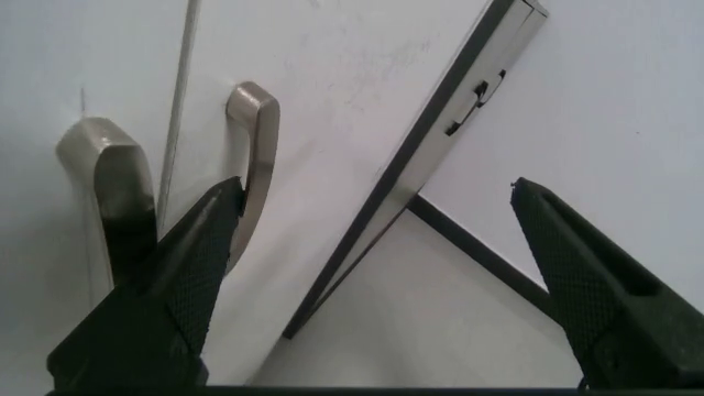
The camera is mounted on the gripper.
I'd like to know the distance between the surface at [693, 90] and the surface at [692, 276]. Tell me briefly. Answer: roughly 40.9 cm
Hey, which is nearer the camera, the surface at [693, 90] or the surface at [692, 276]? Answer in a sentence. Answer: That's the surface at [693, 90].
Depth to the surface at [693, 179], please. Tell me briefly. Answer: 70.3 cm, roughly.
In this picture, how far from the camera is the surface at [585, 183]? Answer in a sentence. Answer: It's about 78.3 cm away.
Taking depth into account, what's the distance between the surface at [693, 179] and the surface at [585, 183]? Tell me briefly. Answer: Just about 18.5 cm.
